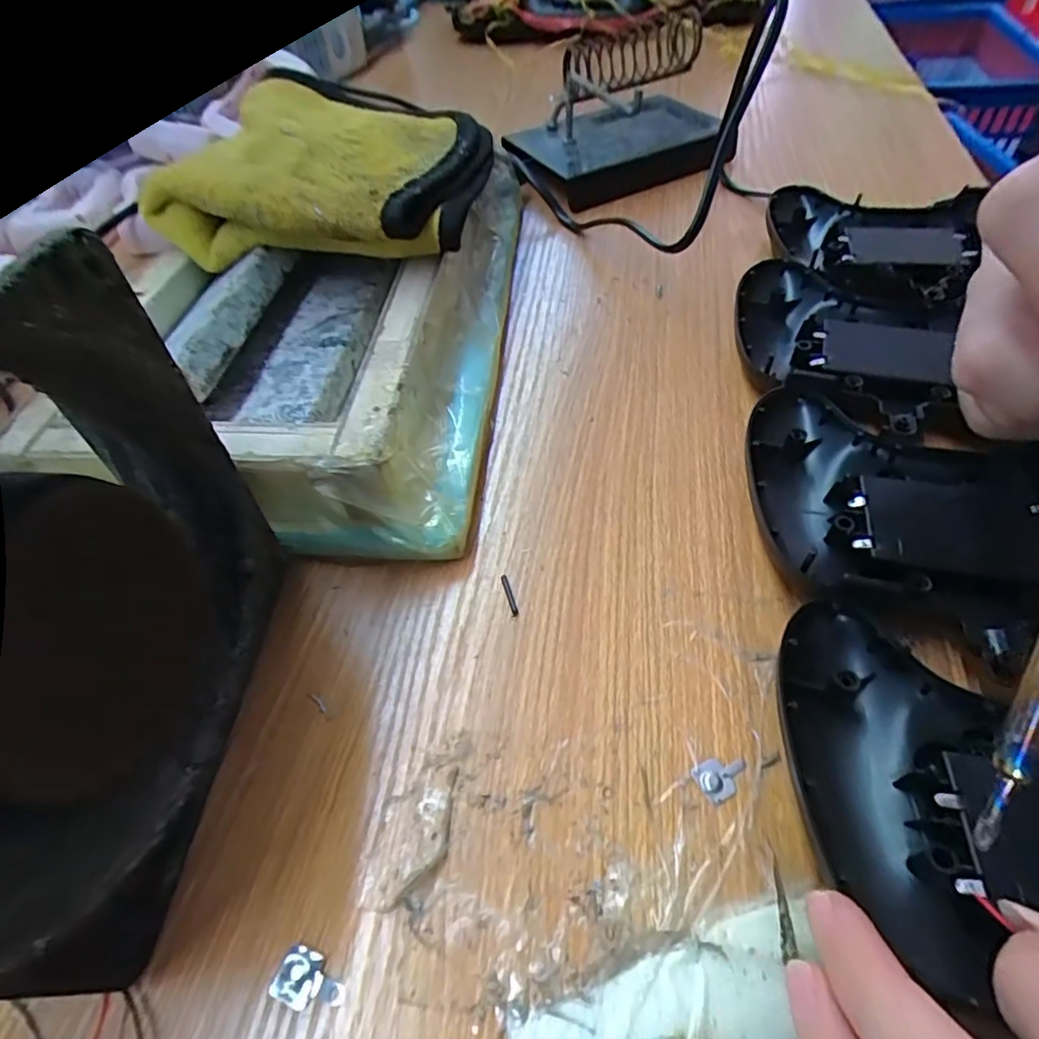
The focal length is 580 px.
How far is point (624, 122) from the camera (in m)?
0.348
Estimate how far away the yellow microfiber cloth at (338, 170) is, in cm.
28.3
